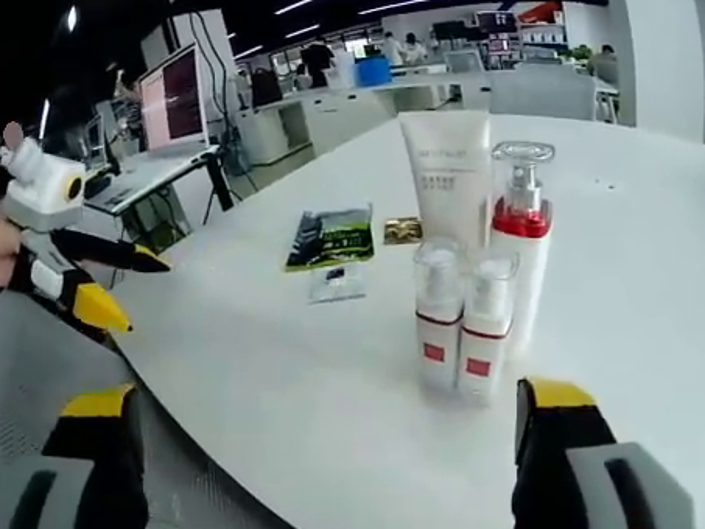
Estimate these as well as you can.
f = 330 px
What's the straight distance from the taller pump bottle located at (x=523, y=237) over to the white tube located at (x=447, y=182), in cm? Measured in 3D, the distance from the taller pump bottle located at (x=523, y=237) to the white tube located at (x=447, y=182) is 6 cm.
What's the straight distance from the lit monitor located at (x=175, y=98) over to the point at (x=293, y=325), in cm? Measured in 3D, the distance from the lit monitor located at (x=175, y=98) to the point at (x=293, y=325) is 61 cm.
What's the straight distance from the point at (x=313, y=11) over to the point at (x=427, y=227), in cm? Measured in 3D, the distance from the point at (x=313, y=11) to the point at (x=427, y=227) is 576 cm.
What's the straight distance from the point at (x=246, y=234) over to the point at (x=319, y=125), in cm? Measured in 3D, the distance from the point at (x=246, y=234) to the point at (x=319, y=125) is 267 cm.
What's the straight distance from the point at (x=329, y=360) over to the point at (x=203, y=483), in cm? Measured in 3D, the distance from the point at (x=329, y=360) to the point at (x=203, y=483) is 15 cm.
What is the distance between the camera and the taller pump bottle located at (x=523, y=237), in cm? The taller pump bottle located at (x=523, y=237) sits 18 cm from the camera.
